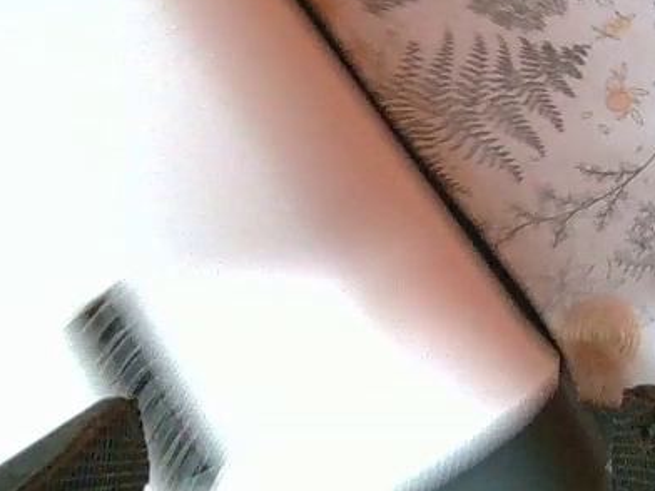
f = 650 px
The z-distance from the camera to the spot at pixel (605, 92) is 35 cm.
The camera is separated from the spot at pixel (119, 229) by 17 cm.
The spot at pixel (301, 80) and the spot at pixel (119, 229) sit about 6 cm from each other.
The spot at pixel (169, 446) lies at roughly 16 cm from the camera.
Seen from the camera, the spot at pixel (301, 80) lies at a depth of 18 cm.
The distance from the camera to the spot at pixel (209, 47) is 18 cm.
